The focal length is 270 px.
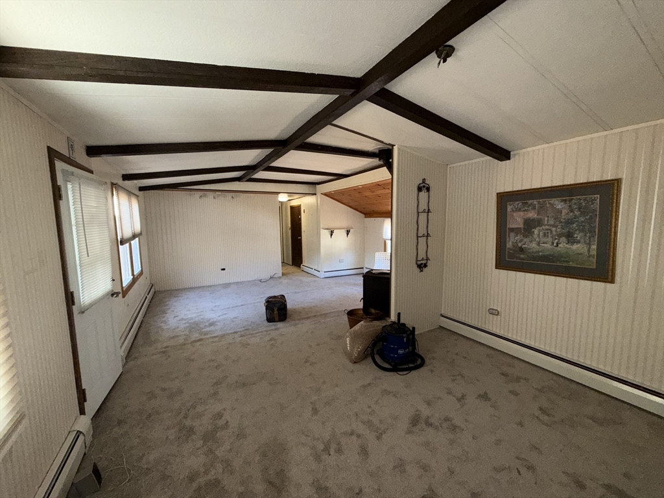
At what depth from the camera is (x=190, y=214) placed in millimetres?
6344

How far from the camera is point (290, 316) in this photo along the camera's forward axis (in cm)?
447

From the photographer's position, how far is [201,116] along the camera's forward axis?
2.19 m

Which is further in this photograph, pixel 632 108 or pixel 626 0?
pixel 632 108

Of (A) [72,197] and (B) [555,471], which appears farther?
(A) [72,197]

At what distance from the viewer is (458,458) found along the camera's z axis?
1817 mm

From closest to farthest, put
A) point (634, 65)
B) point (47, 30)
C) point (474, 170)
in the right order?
point (47, 30), point (634, 65), point (474, 170)

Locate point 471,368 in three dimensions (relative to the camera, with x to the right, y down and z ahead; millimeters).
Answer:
(1505, 1289, 2887)

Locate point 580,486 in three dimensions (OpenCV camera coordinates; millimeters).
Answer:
(1506, 1435, 1623)

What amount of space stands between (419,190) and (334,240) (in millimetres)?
3983

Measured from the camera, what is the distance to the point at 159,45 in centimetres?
128

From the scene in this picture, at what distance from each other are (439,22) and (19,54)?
193 cm

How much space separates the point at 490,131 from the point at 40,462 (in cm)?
409

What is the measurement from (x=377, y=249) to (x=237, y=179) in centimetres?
396

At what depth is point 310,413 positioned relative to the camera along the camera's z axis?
2252 millimetres

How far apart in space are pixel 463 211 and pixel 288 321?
3051mm

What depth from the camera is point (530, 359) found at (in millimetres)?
2979

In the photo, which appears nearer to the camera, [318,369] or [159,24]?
[159,24]

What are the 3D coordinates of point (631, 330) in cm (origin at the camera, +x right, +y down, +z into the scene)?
(260, 71, 232)

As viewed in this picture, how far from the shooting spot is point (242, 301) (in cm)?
536

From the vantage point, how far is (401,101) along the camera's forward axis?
217 cm

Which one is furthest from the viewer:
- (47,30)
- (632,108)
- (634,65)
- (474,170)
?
(474,170)

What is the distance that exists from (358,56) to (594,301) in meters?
2.99
